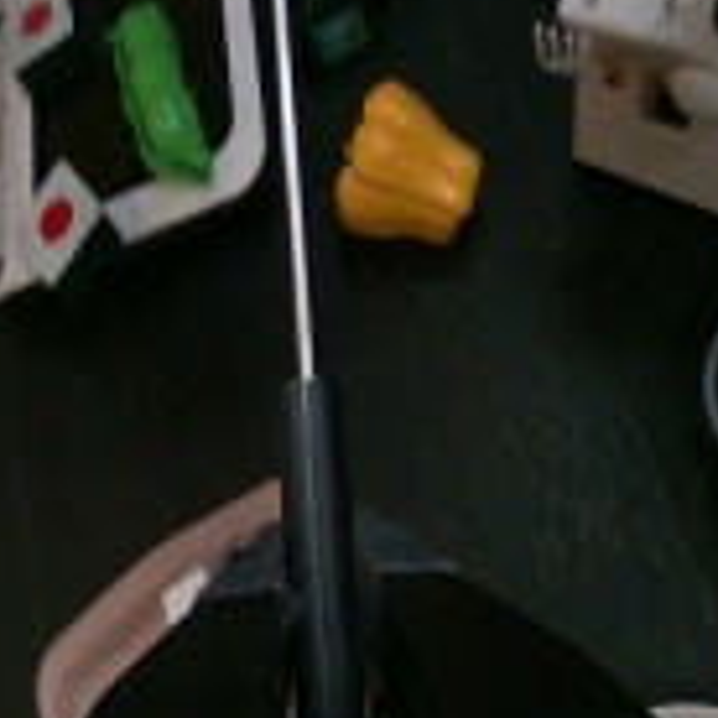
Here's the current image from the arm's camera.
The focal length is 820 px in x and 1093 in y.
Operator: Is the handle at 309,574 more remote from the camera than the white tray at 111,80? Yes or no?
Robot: no
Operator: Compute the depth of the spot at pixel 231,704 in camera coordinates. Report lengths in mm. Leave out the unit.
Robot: 83
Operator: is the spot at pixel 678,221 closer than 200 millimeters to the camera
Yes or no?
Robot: no
